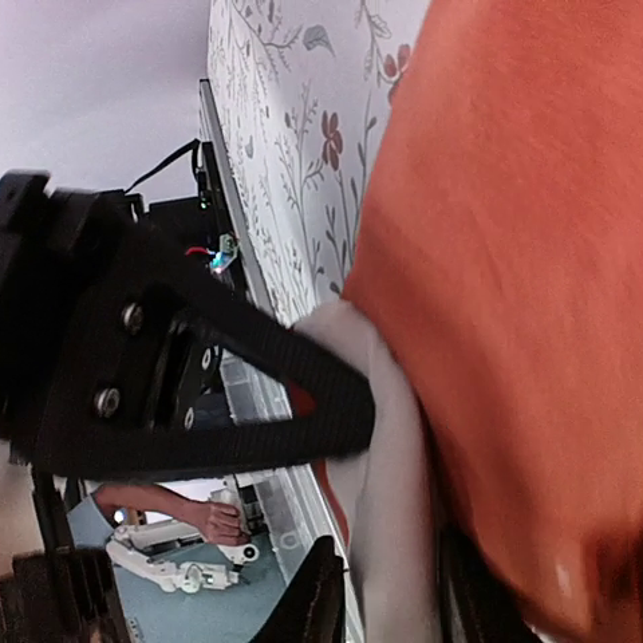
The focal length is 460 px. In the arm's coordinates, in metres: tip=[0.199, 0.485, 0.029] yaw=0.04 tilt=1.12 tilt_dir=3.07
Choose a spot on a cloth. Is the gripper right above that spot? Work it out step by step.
Cloth: at (377, 489)
Going straight down, the gripper lands at: (463, 522)
Offset right in the image ≈ 0.000 m
Offset up in the image ≈ 0.020 m
Image right, in the arm's axes = (cos(yaw), sin(yaw)) = (cos(0.04), sin(0.04)) = (0.999, 0.040)
Image up, in the arm's axes = (-sin(yaw), cos(yaw)) = (-0.040, 0.999)
Move = offset right * image right + offset up * image up = 0.000 * (0.999, 0.040) + 0.020 * (-0.040, 0.999) = (-0.001, 0.020) m
Goal = tip + move = (0.199, 0.485) + (-0.001, 0.020) = (0.198, 0.505) m
Length of the move = sqrt((-0.001)^2 + 0.020^2) = 0.02002 m
Lined up (within 0.02 m)? 0.02002 >= 0.02, so no
